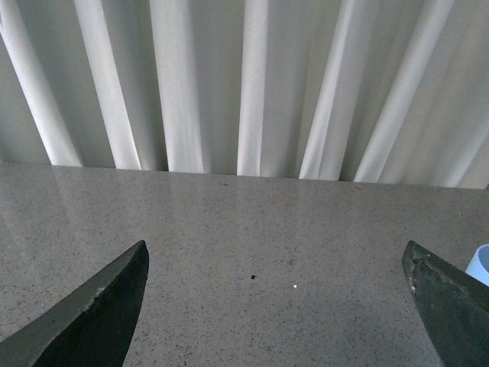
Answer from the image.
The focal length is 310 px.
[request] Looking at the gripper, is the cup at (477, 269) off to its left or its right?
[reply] Right
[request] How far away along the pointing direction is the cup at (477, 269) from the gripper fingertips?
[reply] About 154 mm
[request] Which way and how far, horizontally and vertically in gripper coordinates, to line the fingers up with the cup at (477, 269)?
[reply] Right 237 mm / down 163 mm
